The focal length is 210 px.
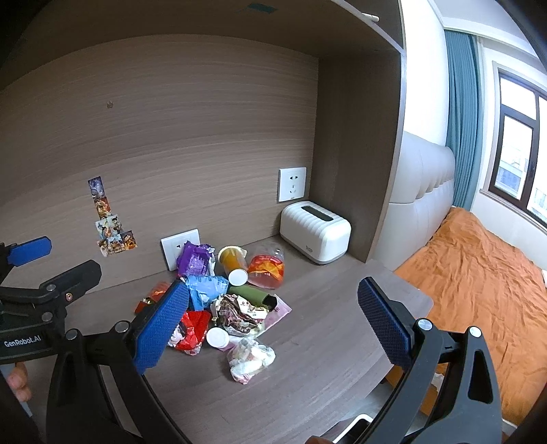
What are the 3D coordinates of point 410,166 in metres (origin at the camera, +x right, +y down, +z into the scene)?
(0.481, -0.203, 0.597)

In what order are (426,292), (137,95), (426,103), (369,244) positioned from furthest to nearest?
(426,103), (426,292), (369,244), (137,95)

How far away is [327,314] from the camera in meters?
0.350

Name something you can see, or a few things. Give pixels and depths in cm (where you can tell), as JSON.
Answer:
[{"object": "green tube", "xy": [252, 294], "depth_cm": 34.7}, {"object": "white toaster", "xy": [314, 231], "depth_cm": 45.6}, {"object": "crumpled white wrapper", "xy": [251, 357], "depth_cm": 23.9}, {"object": "orange bed", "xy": [478, 273]}, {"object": "wall socket", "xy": [292, 183], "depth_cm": 53.2}]

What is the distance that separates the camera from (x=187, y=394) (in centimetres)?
20.1

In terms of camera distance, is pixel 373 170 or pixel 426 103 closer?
pixel 373 170

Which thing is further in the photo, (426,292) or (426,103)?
(426,103)

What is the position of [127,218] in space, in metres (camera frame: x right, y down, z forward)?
(-0.278, -0.012, 0.334)

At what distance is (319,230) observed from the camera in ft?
1.468

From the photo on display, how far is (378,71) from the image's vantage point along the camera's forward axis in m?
0.308

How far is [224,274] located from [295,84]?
467mm

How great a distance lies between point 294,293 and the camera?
397 mm

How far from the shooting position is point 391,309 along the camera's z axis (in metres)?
0.077

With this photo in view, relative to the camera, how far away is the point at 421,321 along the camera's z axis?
64 millimetres

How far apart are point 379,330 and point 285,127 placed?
464mm

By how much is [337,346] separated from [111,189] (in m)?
0.475

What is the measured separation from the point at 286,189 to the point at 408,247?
0.583 meters

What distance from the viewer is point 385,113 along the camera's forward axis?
335mm
